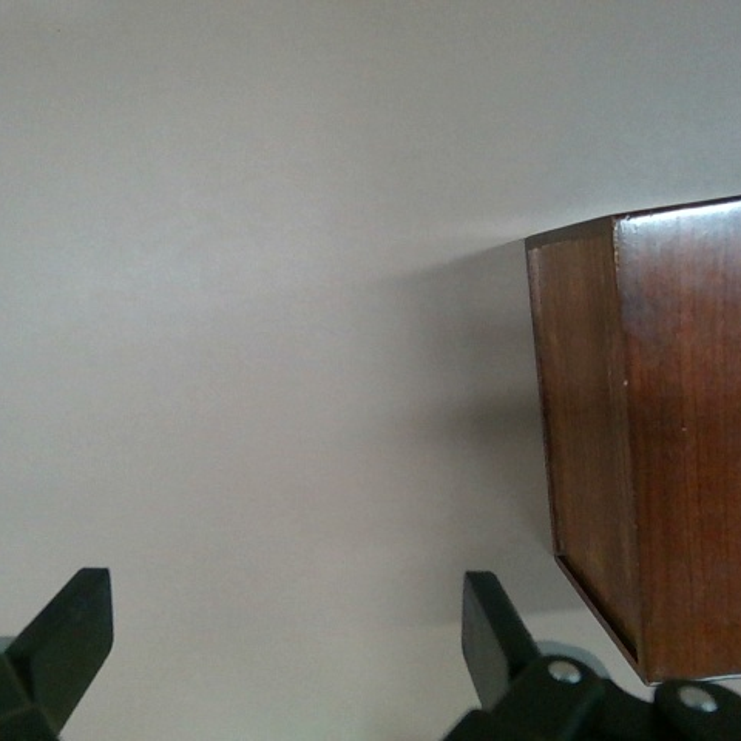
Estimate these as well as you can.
the box @ (x=676, y=450) along-axis offset from the fingertips = 24.9 cm
end effector lateral offset to the box @ (x=676, y=450) = right 25.5 cm
